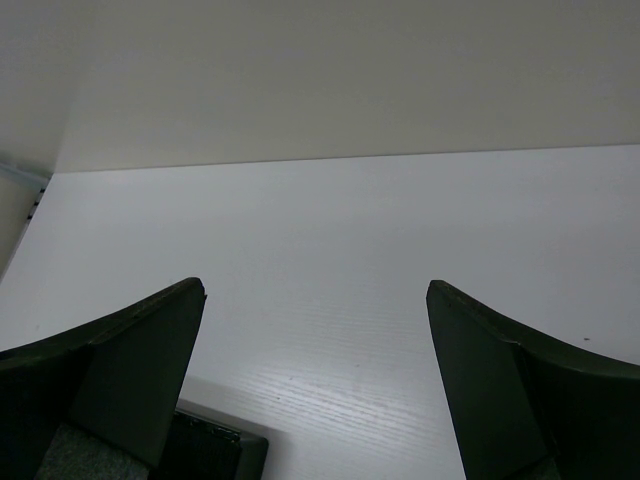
**Question:** Give the depth of the spot at (328, 275) relative to the camera. Reply in plain English.
**Answer:** Its depth is about 17.1 in.

**Question:** For the spot at (312, 186) and the spot at (396, 60), how much farther from the camera is the first? Reply in plain English.
**Answer:** 6.6 in more distance.

**Question:** Which is nearer to the camera, would you say: the spot at (87, 406) or the spot at (25, 199)? Reply in plain English.
**Answer:** It looks like the spot at (87, 406) is nearer.

**Question:** How far would I have to move to get from the spot at (36, 461) to the spot at (328, 275) in a straight line? Reply in plain English.
**Answer:** Straight line: 14.5 in.

**Question:** is the spot at (170, 251) further away than 50 in from cam
**Answer:** No

**Question:** In this picture, how far from the camera is the spot at (36, 461)? Reply in plain English.
**Answer:** The camera is 2.7 in from the spot at (36, 461).

**Question:** In three-dimensional space, how far apart are the spot at (87, 406) and the spot at (25, 199)? Reply in plain English.
**Answer:** Just about 36.0 in.

